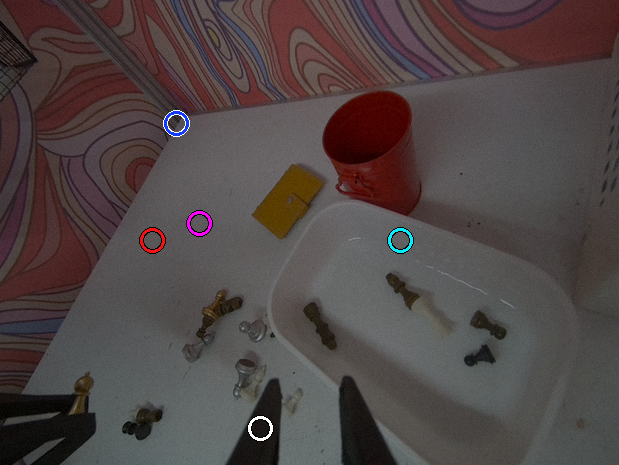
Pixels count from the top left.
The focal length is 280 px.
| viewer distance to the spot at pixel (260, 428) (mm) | 71 |
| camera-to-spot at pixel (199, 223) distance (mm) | 528 |
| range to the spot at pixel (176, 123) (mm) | 785 |
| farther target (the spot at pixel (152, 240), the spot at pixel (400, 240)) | spot at pixel (152, 240) |
